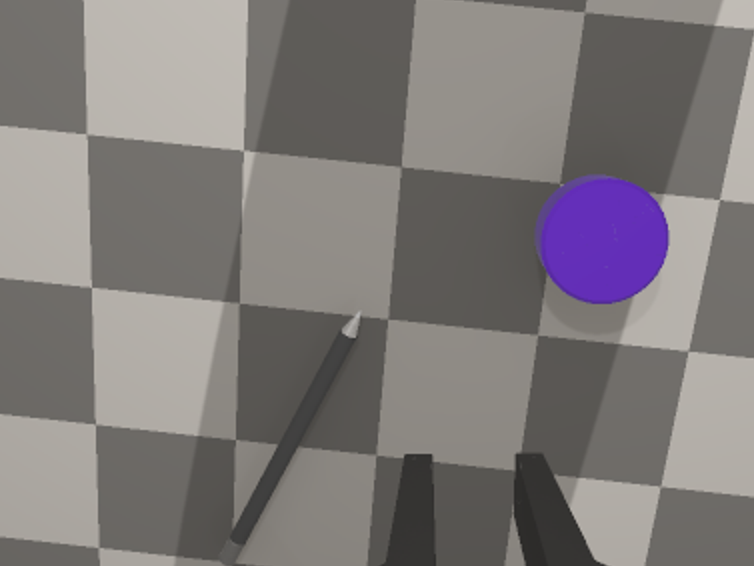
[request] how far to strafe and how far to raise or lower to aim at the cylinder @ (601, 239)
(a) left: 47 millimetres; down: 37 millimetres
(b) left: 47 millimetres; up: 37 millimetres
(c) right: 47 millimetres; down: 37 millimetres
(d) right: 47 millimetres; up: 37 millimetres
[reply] (d) right: 47 millimetres; up: 37 millimetres
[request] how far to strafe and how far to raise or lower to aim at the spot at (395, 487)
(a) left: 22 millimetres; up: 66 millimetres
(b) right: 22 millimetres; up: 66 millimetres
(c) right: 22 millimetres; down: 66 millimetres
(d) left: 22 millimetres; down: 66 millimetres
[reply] (d) left: 22 millimetres; down: 66 millimetres
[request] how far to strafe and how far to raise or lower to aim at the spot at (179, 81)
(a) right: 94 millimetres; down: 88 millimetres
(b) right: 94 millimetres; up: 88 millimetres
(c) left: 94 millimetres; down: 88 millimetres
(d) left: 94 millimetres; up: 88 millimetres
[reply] (d) left: 94 millimetres; up: 88 millimetres
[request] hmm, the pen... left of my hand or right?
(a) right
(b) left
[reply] (b) left
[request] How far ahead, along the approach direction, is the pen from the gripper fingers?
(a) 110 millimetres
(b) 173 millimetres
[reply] (a) 110 millimetres
